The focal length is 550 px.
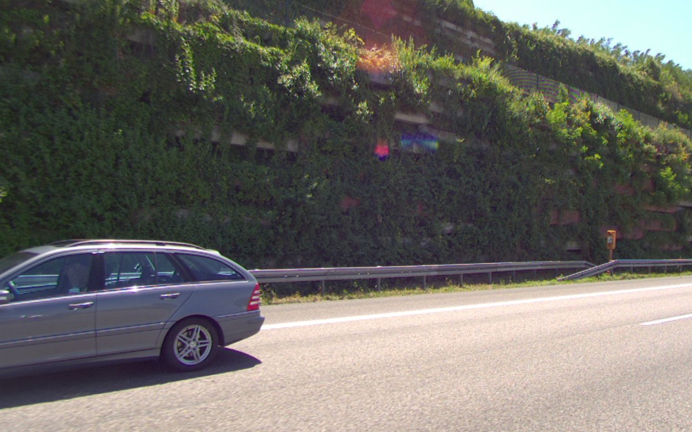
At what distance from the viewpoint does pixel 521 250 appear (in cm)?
2430

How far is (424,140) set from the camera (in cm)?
2201

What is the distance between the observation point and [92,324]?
5.67 meters

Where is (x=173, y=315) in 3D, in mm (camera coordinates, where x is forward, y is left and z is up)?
(6183, 1900, -1068)

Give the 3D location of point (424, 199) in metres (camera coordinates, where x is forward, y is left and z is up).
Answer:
(21.17, -3.05, 0.62)

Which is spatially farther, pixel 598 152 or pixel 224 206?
pixel 598 152

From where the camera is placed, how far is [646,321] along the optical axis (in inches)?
400

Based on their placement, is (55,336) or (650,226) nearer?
(55,336)

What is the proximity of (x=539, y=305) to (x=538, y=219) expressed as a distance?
13.4 m

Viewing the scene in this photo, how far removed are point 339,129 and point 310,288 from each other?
18.4 ft

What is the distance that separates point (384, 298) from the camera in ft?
46.3

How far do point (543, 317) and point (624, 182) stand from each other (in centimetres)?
2498

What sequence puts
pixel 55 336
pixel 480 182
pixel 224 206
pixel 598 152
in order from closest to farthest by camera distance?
pixel 55 336 → pixel 224 206 → pixel 480 182 → pixel 598 152

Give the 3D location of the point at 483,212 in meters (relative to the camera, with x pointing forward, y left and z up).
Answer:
(23.16, -5.90, 0.17)

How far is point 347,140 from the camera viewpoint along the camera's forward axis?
19.8m

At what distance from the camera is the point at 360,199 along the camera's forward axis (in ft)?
64.2

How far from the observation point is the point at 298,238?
1762 centimetres

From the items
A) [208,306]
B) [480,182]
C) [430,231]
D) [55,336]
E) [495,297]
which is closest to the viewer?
[55,336]

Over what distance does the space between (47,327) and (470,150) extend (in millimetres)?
20781

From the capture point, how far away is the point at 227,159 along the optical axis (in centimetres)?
1679

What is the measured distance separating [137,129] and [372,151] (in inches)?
326

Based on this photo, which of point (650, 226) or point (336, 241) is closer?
point (336, 241)

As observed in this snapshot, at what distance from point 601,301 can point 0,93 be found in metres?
15.2
